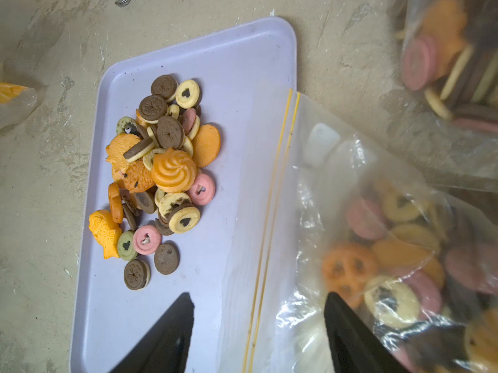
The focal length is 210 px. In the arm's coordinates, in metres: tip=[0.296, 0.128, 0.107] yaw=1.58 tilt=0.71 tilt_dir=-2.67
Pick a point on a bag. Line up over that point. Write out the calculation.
Bag: pixel (480, 57)
Going straight down, the gripper lands at: (296, 266)
Error right in the image ~ 0.115 m
Error up in the image ~ 0.123 m
Image right, in the arm's axes = (cos(yaw), sin(yaw)) = (cos(1.58), sin(1.58)) = (-0.009, 1.000)
Image up, in the arm's axes = (-sin(yaw), cos(yaw)) = (-1.000, -0.009)
Move = error right * image right + error up * image up = 0.115 * (-0.009, 1.000) + 0.123 * (-1.000, -0.009) = (-0.124, 0.114) m
New position = tip + move = (0.296, 0.128) + (-0.124, 0.114) = (0.172, 0.242) m
Length of the move = sqrt((-0.124)**2 + 0.114**2) = 0.168 m
Lined up already (within 0.02 m)? 0.168 >= 0.02, so no
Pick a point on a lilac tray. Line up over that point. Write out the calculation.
Lilac tray: pixel (247, 55)
Going straight down, the gripper lands at: (296, 266)
Error right in the image ~ -0.046 m
Error up in the image ~ 0.196 m
Image right, in the arm's axes = (cos(yaw), sin(yaw)) = (cos(1.58), sin(1.58)) = (-0.009, 1.000)
Image up, in the arm's axes = (-sin(yaw), cos(yaw)) = (-1.000, -0.009)
Move = error right * image right + error up * image up = -0.046 * (-0.009, 1.000) + 0.196 * (-1.000, -0.009) = (-0.196, -0.048) m
New position = tip + move = (0.296, 0.128) + (-0.196, -0.048) = (0.100, 0.080) m
Length of the move = sqrt((-0.196)**2 + (-0.048)**2) = 0.202 m
Lined up already (within 0.02 m)? 0.202 >= 0.02, so no
